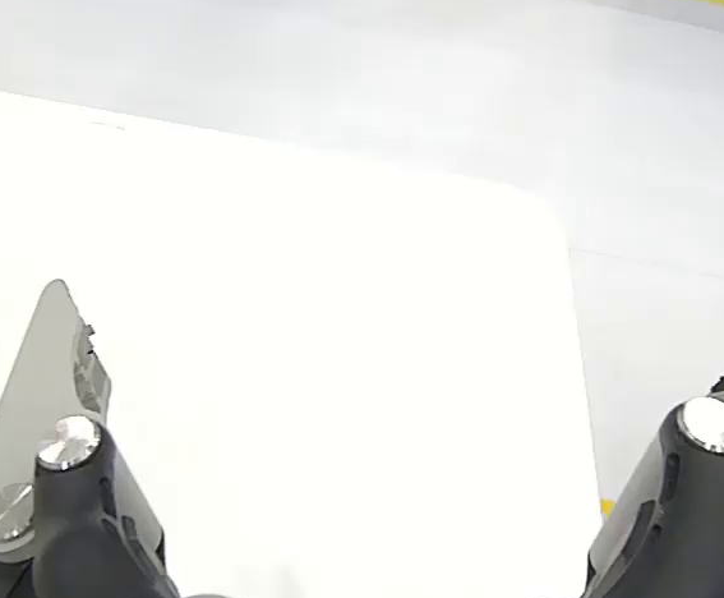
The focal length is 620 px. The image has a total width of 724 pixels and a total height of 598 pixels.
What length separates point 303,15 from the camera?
1973 millimetres

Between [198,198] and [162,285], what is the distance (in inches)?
3.11

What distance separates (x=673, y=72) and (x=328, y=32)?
1237 millimetres

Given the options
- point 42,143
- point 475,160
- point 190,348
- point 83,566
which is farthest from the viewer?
point 475,160

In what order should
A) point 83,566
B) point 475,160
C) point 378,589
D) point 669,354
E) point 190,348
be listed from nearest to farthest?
point 83,566
point 378,589
point 190,348
point 669,354
point 475,160

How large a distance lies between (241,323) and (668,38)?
2.40 m

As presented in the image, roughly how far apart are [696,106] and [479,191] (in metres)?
1.87

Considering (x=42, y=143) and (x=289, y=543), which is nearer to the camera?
(x=289, y=543)

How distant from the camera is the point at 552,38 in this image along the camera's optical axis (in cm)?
206.7

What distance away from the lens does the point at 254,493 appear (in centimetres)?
31.8

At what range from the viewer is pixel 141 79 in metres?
1.68

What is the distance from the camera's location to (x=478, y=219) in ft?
1.49

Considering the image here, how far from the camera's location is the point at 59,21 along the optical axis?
181.1 centimetres

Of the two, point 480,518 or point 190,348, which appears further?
point 190,348

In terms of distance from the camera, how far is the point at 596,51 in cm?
206.0

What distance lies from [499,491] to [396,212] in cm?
21.0

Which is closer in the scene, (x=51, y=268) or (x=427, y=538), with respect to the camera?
(x=427, y=538)

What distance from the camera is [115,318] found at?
0.37 m

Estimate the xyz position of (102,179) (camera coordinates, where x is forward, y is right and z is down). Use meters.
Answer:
(0.443, -0.187, -0.085)

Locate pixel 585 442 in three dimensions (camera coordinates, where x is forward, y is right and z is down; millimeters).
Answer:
(346, 123, 82)

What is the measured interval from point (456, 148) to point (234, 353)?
139.3 centimetres

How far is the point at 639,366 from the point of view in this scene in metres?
1.29

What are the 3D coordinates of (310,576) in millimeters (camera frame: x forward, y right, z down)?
(297, -25, 127)
